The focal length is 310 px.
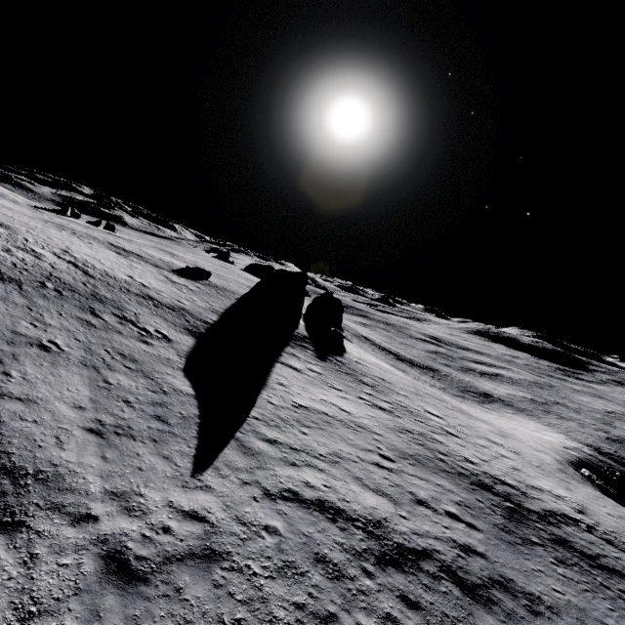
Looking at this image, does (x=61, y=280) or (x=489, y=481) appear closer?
(x=489, y=481)

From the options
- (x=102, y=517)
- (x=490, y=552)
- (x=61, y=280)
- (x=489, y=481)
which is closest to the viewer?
(x=102, y=517)

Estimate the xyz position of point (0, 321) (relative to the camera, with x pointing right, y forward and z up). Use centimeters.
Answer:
(-1202, 1204, -36)

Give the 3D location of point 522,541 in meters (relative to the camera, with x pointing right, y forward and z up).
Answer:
(8.21, 12.19, -8.93)

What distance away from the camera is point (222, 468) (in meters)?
10.1

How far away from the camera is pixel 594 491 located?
2197 cm

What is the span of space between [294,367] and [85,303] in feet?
42.9

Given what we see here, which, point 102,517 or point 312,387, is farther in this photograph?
point 312,387

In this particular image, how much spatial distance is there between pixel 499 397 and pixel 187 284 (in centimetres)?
7518

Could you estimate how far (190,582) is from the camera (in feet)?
21.4

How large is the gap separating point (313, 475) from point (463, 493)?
7.46 meters

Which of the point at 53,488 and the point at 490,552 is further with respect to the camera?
the point at 490,552

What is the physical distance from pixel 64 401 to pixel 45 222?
33.6m

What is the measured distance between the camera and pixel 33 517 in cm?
664

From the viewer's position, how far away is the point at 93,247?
29703mm

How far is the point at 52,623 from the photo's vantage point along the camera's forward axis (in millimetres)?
5152

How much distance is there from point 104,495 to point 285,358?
16267 millimetres

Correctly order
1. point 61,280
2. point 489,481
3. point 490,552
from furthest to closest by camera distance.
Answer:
point 61,280
point 489,481
point 490,552

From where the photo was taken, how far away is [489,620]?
824cm

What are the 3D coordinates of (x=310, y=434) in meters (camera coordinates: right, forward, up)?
(-0.11, 14.19, -5.52)

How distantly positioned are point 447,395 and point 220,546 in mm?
62463

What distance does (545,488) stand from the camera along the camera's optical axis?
707 inches

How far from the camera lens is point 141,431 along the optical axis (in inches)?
402
